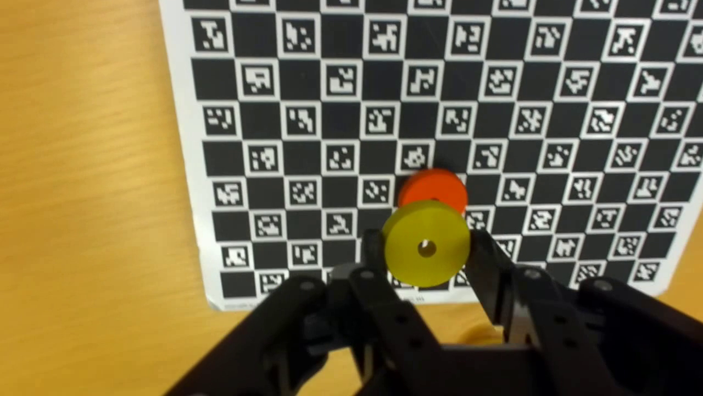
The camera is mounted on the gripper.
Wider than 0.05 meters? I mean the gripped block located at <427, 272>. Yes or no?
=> No.
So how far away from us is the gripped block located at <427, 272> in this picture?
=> Around 16.2 centimeters.
